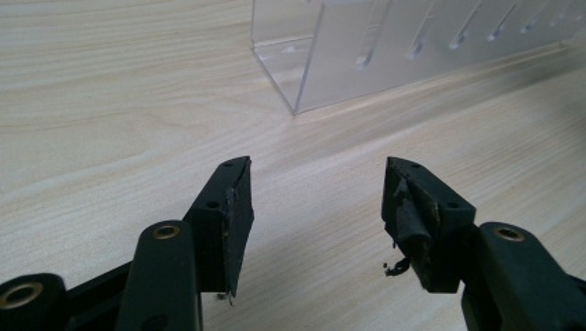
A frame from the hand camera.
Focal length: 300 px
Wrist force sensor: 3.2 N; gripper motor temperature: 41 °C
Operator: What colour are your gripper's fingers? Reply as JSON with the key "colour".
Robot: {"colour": "black"}
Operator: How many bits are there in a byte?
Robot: Eight bits
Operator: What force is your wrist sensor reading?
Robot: My wrist force sensor is reading 3.2 N.
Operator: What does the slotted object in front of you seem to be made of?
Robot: It seems to be made of clear plastic, perhaps acrylic.
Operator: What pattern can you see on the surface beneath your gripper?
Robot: The surface has a wood-grain pattern.
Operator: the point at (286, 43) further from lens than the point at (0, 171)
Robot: yep
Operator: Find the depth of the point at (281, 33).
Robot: 20.6cm
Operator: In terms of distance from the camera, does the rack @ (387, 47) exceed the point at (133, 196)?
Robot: yep
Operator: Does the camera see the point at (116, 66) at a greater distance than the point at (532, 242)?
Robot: yep
